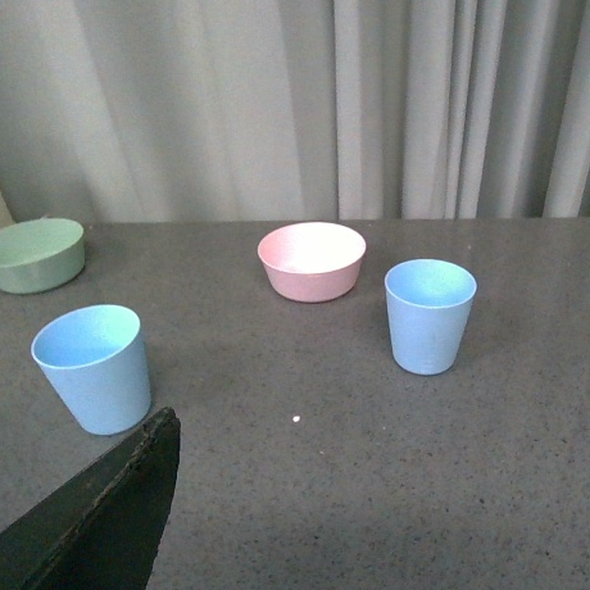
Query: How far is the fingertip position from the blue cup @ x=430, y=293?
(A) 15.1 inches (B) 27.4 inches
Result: (A) 15.1 inches
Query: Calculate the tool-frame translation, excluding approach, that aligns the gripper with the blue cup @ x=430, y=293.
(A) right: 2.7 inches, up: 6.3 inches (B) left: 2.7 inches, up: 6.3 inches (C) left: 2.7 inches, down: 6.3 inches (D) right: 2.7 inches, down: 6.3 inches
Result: (D) right: 2.7 inches, down: 6.3 inches
